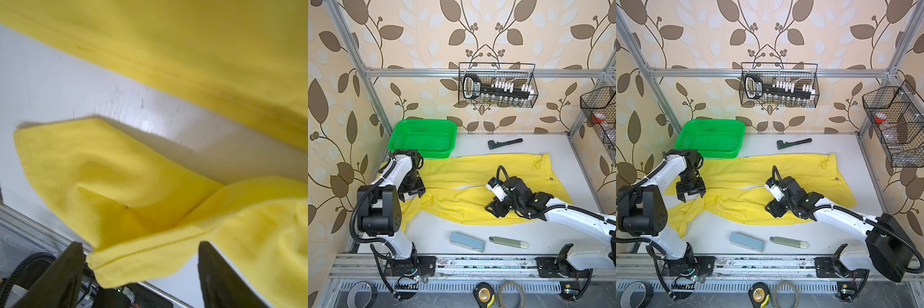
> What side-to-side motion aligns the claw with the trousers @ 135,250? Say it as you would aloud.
Left by three millimetres.
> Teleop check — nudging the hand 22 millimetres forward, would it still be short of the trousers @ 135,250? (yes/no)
Yes.
